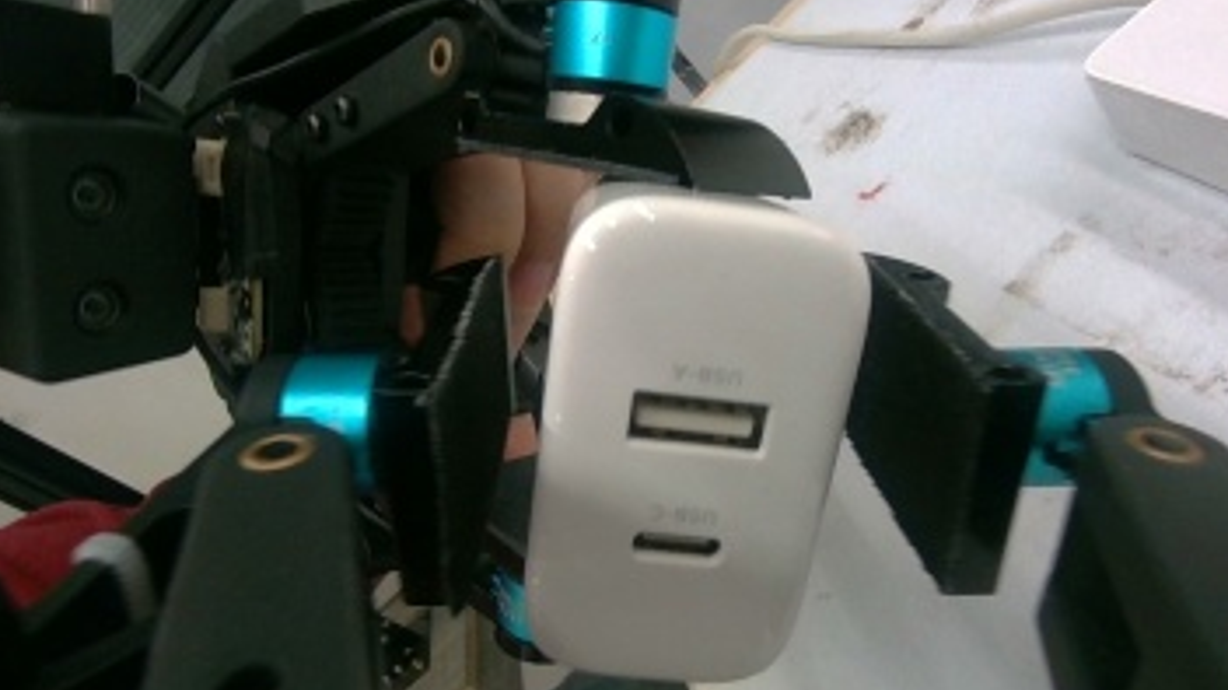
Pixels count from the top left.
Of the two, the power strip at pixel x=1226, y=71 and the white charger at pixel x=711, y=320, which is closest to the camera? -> white charger
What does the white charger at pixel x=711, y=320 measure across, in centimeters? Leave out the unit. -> 3.5
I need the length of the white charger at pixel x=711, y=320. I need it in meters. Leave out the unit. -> 0.061
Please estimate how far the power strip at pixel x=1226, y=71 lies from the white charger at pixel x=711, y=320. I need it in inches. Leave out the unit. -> 6.6
